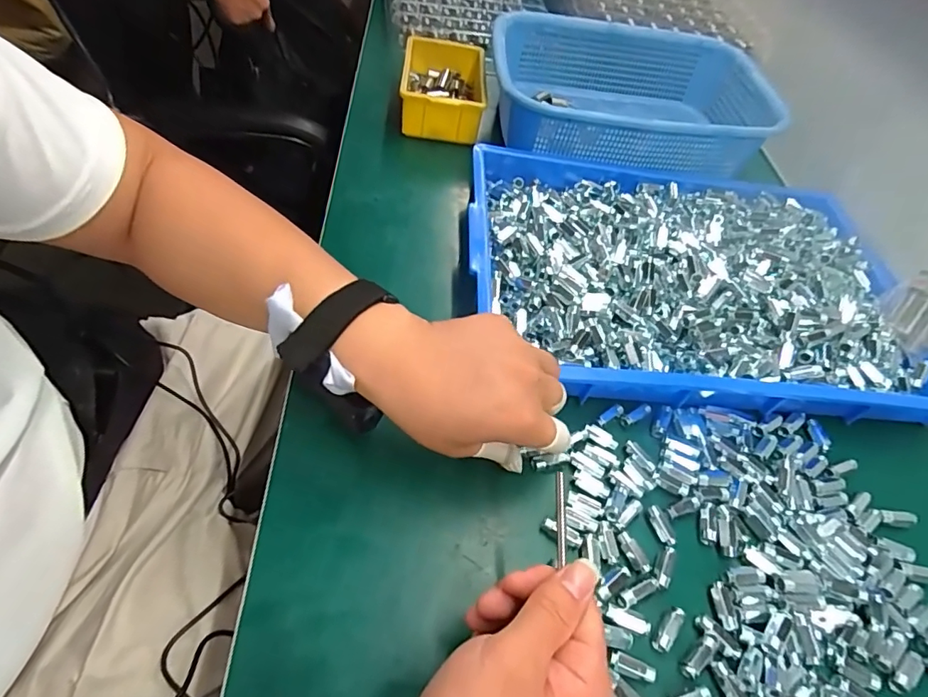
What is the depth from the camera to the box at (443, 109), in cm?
61.5
